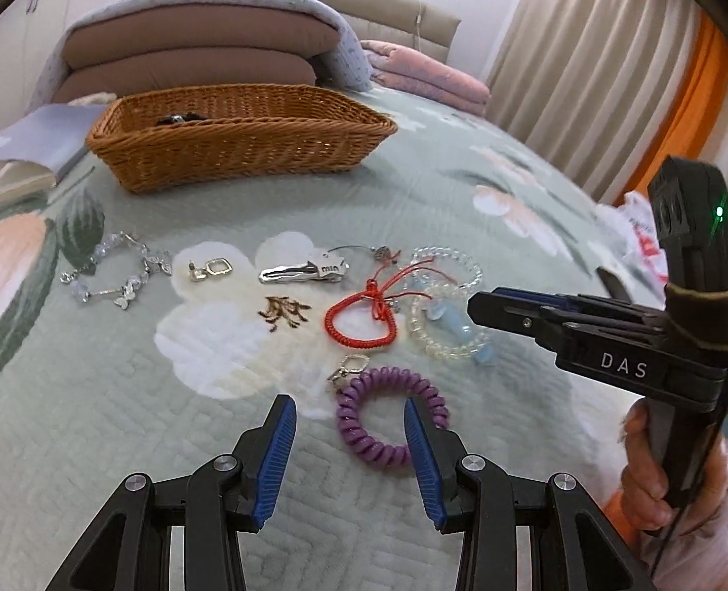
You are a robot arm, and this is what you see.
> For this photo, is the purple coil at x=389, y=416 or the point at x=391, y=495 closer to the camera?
point at x=391, y=495
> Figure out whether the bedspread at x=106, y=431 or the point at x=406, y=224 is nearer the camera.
bedspread at x=106, y=431
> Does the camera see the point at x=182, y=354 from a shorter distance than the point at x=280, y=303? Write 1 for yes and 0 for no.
1
